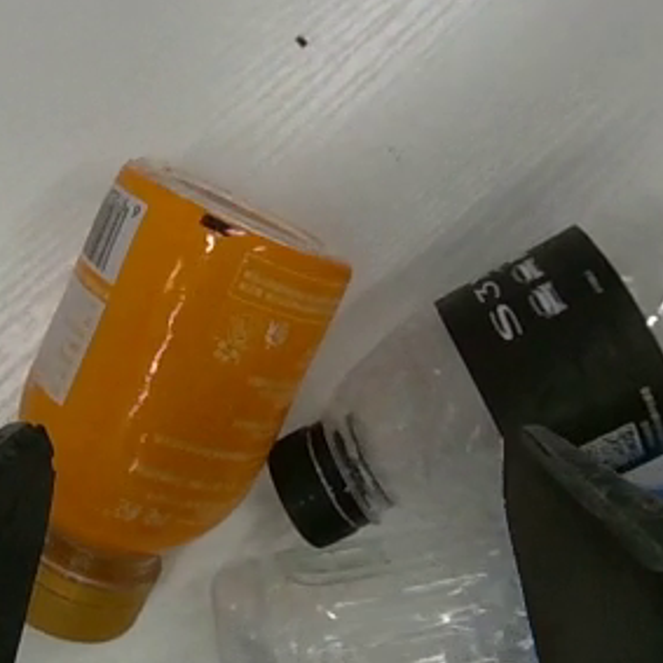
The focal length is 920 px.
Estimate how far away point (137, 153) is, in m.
0.260
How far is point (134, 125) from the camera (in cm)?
25.9
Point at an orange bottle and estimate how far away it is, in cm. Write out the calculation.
Pixel: (179, 359)
Opposite edges: (33, 363), (256, 473)
Apparent span = √((256 − 33)² + (473 − 363)²) = 249 px
Actual span ≈ 6.0 cm
Distance = focal length × actual span ÷ apparent span = 920 × 6.0 ÷ 249 = 22.2 cm
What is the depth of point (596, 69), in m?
0.272
